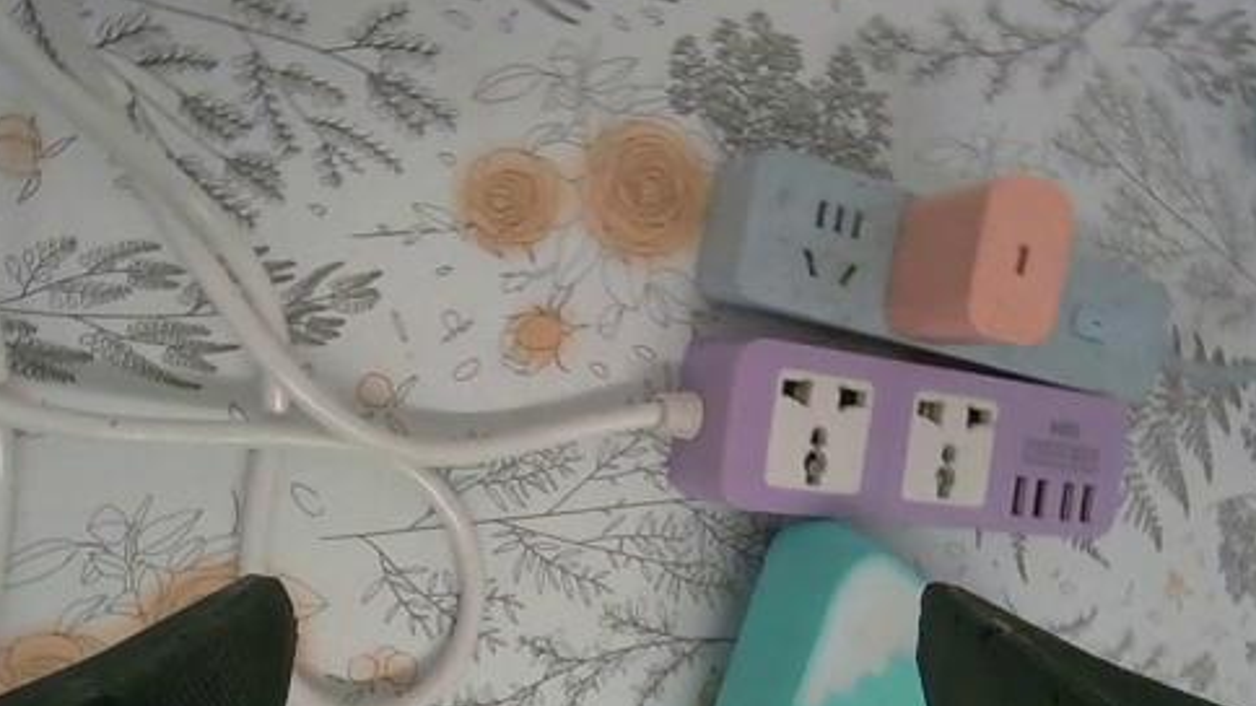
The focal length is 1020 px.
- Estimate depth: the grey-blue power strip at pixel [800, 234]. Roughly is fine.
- 0.29 metres
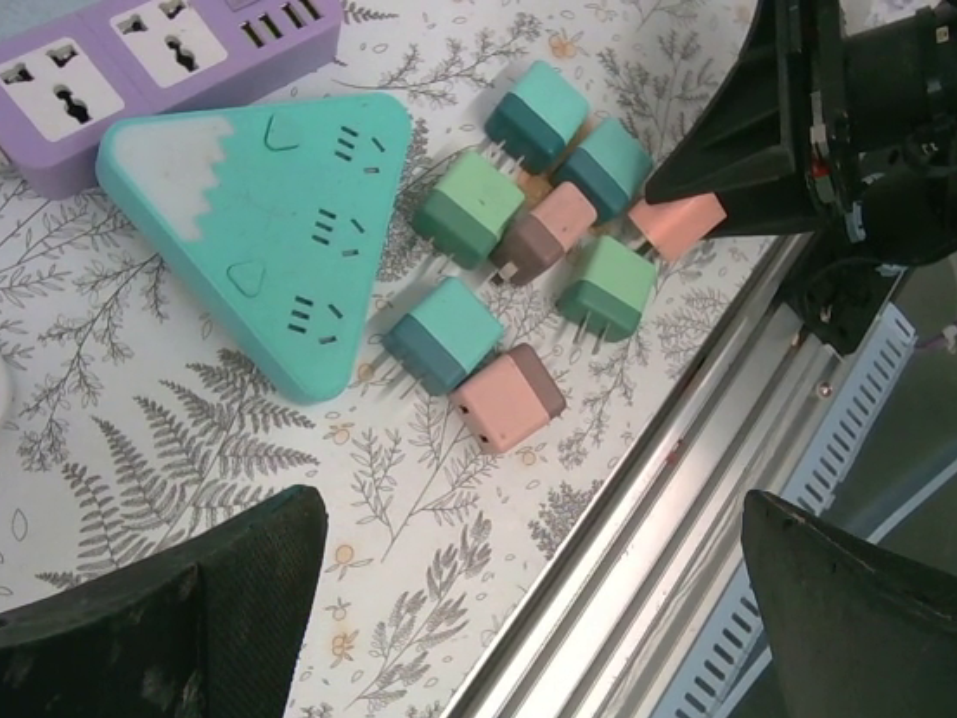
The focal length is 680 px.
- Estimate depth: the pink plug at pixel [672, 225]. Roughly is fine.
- 0.37 metres
